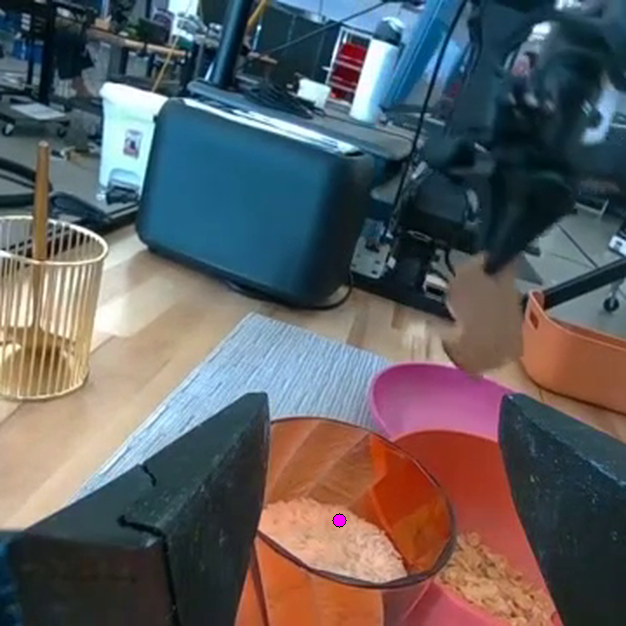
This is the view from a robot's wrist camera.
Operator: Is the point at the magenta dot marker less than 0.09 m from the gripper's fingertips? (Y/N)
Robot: N
